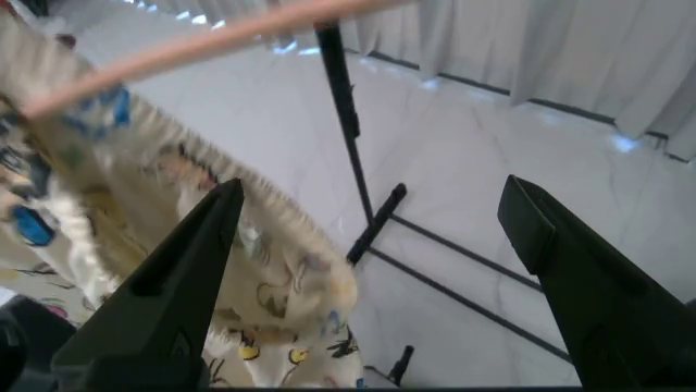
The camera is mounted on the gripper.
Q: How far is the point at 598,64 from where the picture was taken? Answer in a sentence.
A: Seen from the camera, the point at 598,64 lies at a depth of 1134 millimeters.
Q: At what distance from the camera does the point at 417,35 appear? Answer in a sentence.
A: From the viewpoint of this photo, the point at 417,35 is 1435 millimeters away.
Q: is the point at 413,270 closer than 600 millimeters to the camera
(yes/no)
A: No
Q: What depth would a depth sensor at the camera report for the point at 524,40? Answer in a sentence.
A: The point at 524,40 sits 1164 millimeters from the camera.
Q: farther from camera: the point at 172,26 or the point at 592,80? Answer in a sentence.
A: Of the point at 172,26 and the point at 592,80, the one farther from the camera is the point at 172,26.
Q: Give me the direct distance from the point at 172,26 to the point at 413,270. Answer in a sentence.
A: The straight-line distance between the point at 172,26 and the point at 413,270 is 2140 millimeters.
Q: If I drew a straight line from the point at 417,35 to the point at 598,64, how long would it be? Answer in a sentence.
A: The vector from the point at 417,35 to the point at 598,64 has a length of 649 millimeters.
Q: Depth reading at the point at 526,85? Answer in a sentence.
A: The distance from the camera to the point at 526,85 is 1301 millimeters.
